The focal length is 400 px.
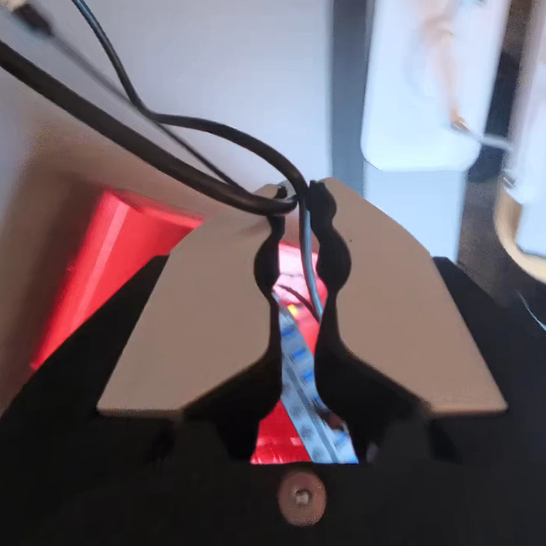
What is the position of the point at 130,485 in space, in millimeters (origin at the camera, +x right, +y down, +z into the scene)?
(-17, 26, 57)

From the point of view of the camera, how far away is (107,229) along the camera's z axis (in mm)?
287

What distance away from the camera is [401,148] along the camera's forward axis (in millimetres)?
417

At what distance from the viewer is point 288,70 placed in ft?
1.116

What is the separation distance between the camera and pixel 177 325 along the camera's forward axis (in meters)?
0.081

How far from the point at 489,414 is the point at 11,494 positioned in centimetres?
6.8

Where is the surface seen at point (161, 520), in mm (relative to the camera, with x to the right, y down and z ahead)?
(-13, 28, 54)

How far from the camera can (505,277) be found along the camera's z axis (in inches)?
69.21

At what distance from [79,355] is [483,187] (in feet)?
4.738

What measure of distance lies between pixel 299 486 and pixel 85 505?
26mm

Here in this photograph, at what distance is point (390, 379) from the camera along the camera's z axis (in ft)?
0.228

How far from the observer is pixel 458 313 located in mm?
79

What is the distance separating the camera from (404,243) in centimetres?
9.7
